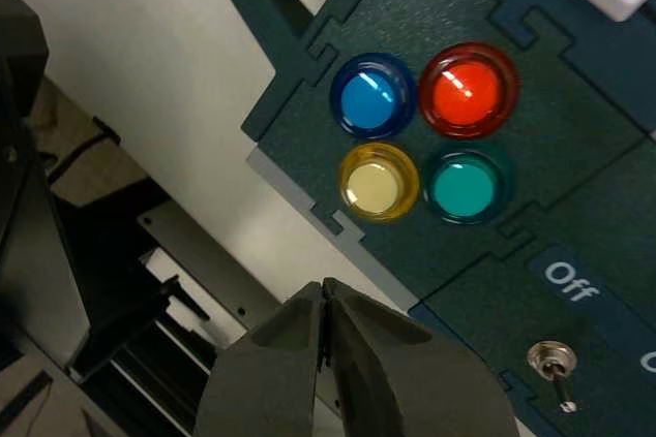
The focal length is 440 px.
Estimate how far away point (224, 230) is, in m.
0.341
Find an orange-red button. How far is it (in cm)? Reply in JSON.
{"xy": [469, 84], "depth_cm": 14.8}
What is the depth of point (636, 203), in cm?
14.7
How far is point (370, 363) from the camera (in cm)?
8.6
